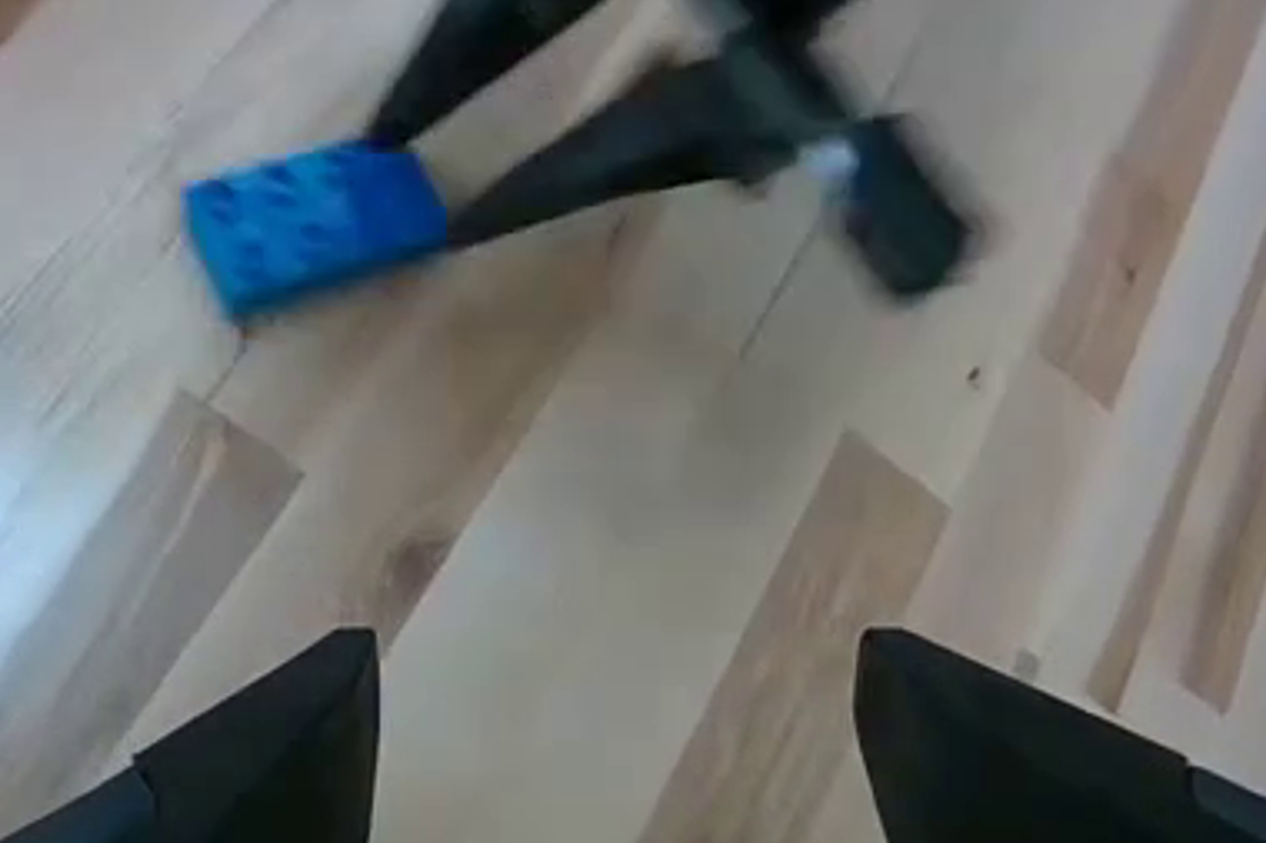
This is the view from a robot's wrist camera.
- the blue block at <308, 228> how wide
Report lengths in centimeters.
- 3.6 cm.
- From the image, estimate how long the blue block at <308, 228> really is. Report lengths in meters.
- 0.065 m.
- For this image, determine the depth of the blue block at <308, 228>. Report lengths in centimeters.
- 28.0 cm.
